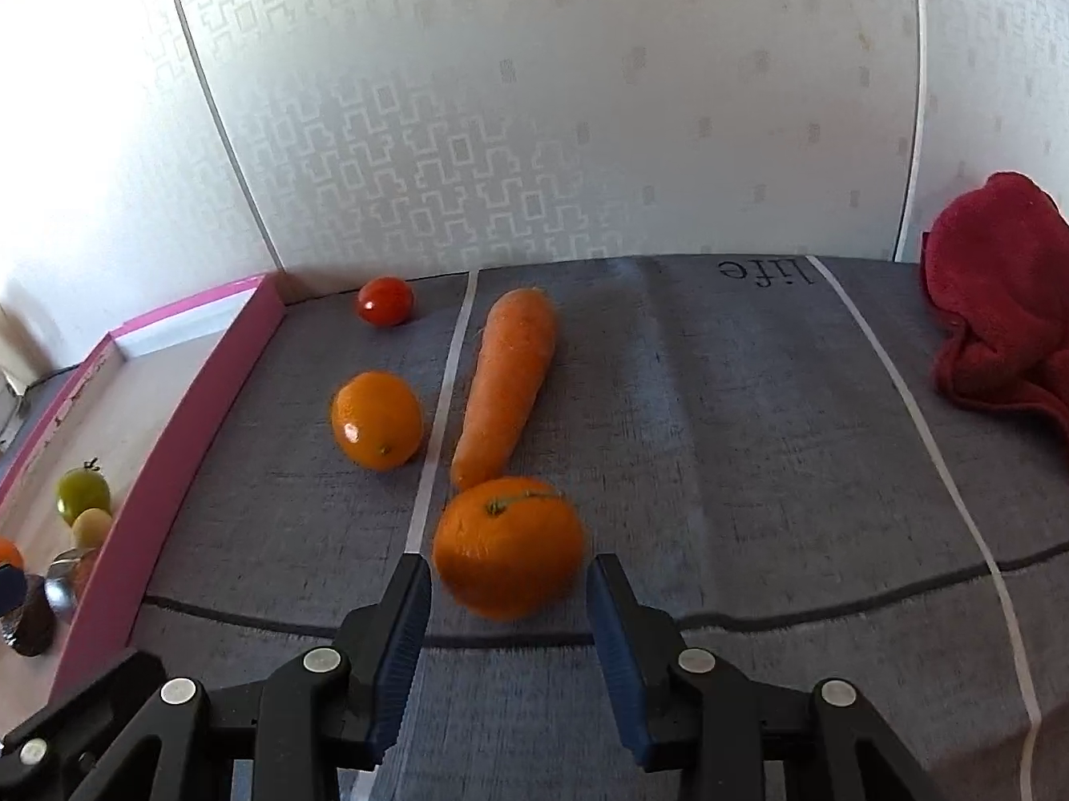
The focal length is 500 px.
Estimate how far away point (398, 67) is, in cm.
18.7
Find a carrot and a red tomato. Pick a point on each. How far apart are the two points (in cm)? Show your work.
Carrot: pixel (507, 385), depth ≈ 17.0 cm
Red tomato: pixel (385, 301), depth ≈ 23.6 cm
Offset in the image plane ≈ 7.9 cm
Depth offset = 23.6 - 17.0 = 6.6 cm
Total distance = sqrt(offset in the image plane^2 + depth offset^2) = sqrt(7.9^2 + 6.6^2) = 10.3 cm
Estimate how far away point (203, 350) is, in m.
0.284
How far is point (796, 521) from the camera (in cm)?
13.2
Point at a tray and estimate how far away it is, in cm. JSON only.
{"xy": [191, 429], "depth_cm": 19.9}
